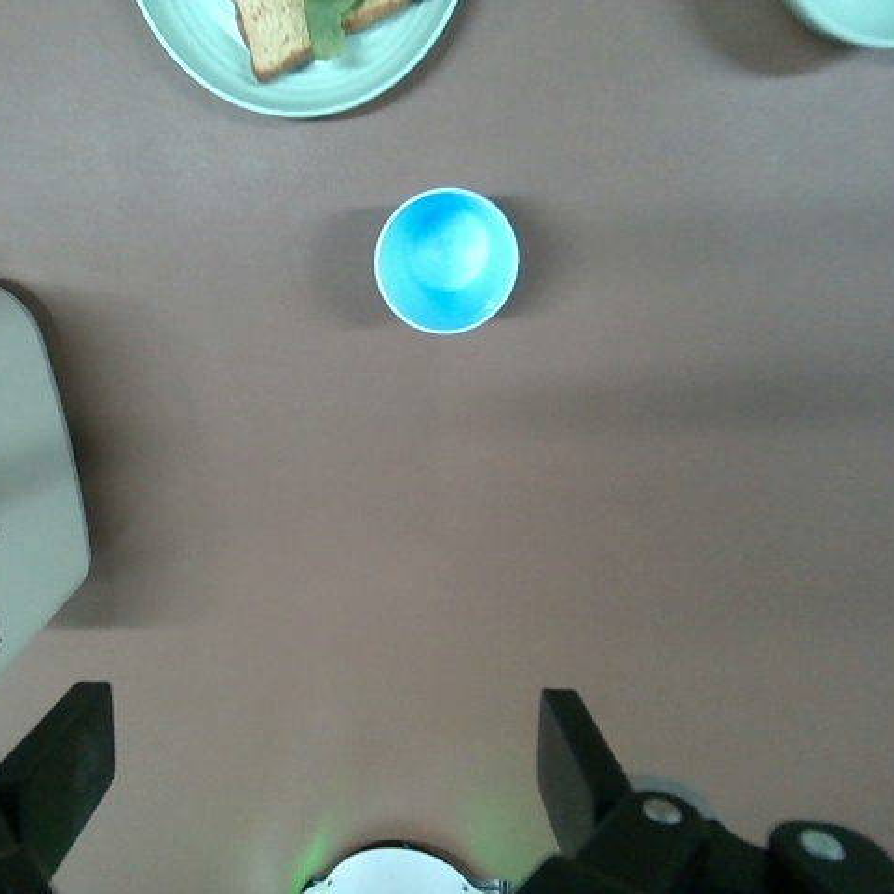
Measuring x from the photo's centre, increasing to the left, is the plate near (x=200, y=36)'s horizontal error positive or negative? positive
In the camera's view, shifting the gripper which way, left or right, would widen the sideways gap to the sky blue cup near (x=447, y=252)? left
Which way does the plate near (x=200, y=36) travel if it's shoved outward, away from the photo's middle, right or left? left
